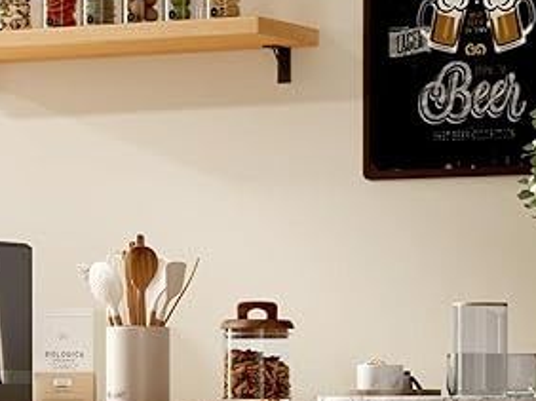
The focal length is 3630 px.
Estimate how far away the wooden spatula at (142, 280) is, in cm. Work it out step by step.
Opposite edges: (139, 234), (145, 327)
Actual size ≈ 14.9 cm
Apparent size = √((145 - 139)² + (327 - 234)²) = 93 px
Distance = focal length × actual size / apparent size = 3630 × 14.9 / 93 = 581.6 cm
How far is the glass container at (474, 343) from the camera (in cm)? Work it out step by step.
Opposite edges: (481, 301), (477, 398)
Actual size ≈ 14.6 cm
Apparent size = √((481 - 477)² + (398 - 301)²) = 97 px
Distance = focal length × actual size / apparent size = 3630 × 14.6 / 97 = 546.4 cm
